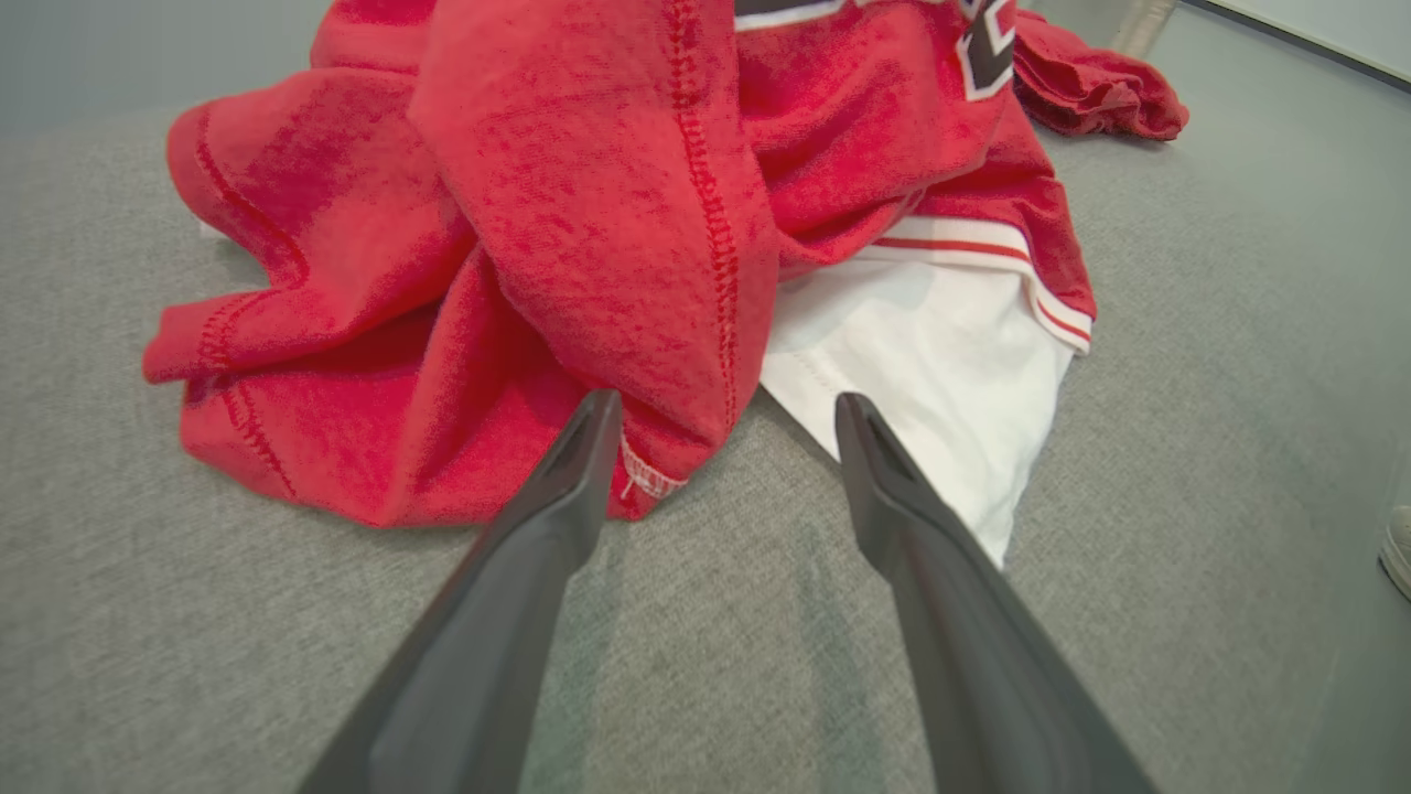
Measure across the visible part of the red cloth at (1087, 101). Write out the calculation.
True span: about 5.6 cm
Endpoints: (1073, 133), (1110, 51)
Apparent span = sqrt((1110 - 1073)^2 + (133 - 51)^2) = 90 px
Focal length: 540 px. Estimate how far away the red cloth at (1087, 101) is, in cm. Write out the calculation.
Depth = focal length * true span / apparent span = 540 * 5.6 / 90 = 33.6 cm
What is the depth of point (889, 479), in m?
0.084
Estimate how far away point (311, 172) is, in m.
0.130
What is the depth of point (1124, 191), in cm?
30.4
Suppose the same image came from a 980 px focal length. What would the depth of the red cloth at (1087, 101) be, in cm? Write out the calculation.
Depth = focal length * true span / apparent span = 980 * 5.6 / 90 = 61.0 cm
